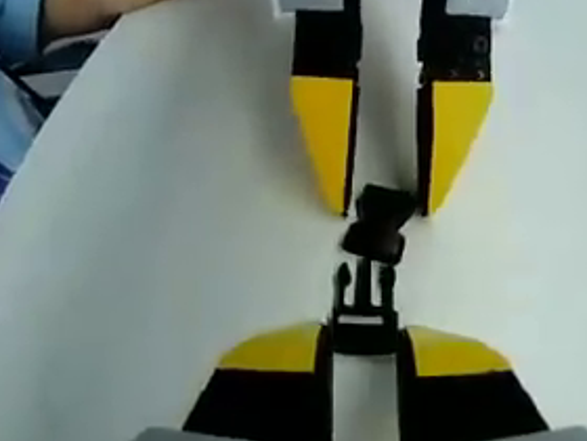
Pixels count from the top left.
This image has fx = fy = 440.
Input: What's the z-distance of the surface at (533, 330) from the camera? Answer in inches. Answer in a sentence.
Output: It's about 5.0in away.
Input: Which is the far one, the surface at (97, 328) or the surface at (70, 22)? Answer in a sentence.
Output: The surface at (70, 22), it's more distant.
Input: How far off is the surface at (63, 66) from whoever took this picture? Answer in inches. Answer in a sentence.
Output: I'd say 17.7in.
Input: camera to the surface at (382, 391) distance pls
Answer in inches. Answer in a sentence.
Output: It's about 4.8in away.
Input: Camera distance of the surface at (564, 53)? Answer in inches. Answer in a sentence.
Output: The camera is 8.2in from the surface at (564, 53).
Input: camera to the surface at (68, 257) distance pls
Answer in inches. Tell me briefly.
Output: Estimated at 6.2in.
